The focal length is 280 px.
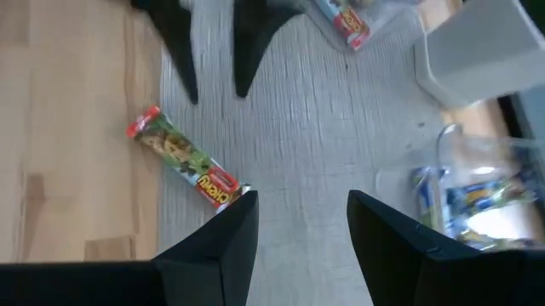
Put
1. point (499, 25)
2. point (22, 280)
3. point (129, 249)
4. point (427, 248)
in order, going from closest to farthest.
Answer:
point (22, 280)
point (427, 248)
point (129, 249)
point (499, 25)

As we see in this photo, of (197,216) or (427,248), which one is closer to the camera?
(427,248)

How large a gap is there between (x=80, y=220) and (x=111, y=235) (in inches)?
1.12

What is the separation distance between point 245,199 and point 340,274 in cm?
23.6

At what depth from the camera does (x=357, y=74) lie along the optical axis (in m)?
0.358

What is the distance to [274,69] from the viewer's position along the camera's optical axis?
1.069 ft

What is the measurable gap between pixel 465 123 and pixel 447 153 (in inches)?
2.46

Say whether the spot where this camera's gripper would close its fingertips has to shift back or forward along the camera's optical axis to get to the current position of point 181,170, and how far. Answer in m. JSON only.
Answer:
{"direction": "forward", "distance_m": 0.149}

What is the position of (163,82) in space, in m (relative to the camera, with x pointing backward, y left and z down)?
(-0.287, 0.116, -0.075)

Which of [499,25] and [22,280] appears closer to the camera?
[22,280]

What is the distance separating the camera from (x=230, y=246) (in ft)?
0.227

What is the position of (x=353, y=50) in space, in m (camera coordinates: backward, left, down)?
(-0.365, -0.103, -0.137)

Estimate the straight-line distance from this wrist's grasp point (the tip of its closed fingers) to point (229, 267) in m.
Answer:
0.047

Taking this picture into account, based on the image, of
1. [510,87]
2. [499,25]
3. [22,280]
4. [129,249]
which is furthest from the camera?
[510,87]

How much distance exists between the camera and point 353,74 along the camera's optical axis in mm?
356

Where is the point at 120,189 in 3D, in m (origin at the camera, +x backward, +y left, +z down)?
(-0.254, 0.143, 0.032)

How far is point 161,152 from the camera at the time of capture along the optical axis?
0.259 m

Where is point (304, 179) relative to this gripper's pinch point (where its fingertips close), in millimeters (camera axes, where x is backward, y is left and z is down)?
(-195, -21, 9)

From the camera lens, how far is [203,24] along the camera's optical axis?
31.5cm

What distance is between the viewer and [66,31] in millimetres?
273

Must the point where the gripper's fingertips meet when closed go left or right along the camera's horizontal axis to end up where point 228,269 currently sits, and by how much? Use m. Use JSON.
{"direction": "left", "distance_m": 0.022}

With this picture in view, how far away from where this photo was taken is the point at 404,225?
73 millimetres

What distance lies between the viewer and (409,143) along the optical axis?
1.164 ft

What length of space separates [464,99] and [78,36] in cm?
45.4

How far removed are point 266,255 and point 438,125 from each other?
0.289 m

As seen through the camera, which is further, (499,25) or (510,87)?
(510,87)

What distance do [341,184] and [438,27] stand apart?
9.37 inches
